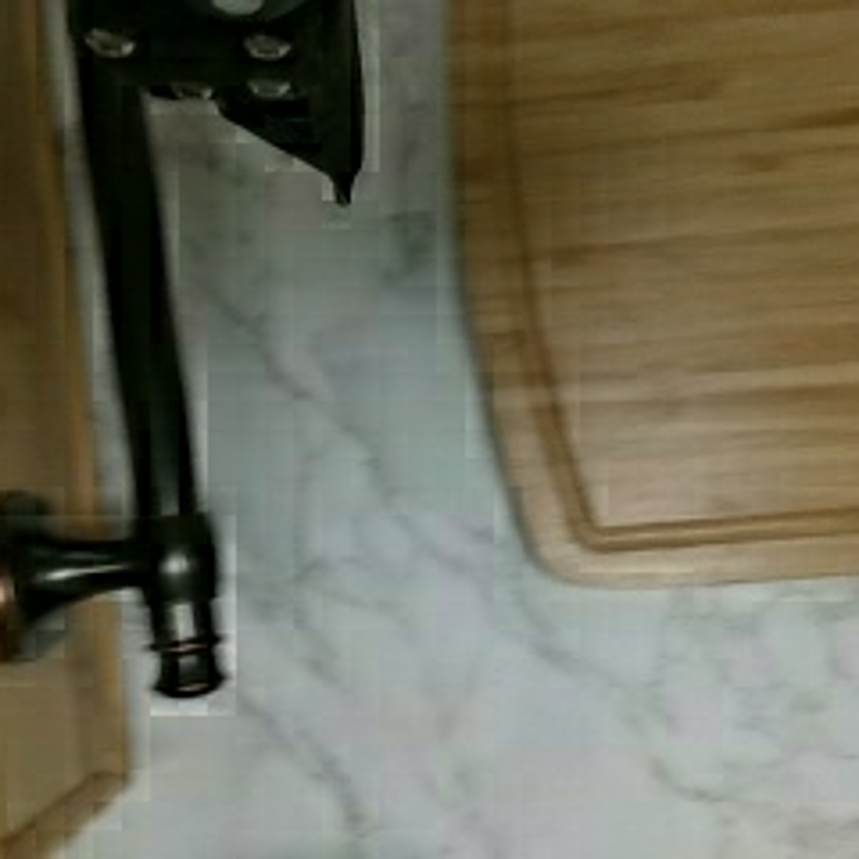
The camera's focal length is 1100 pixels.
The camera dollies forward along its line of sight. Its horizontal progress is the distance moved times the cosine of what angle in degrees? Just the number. 87
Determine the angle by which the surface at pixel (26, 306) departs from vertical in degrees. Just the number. 1
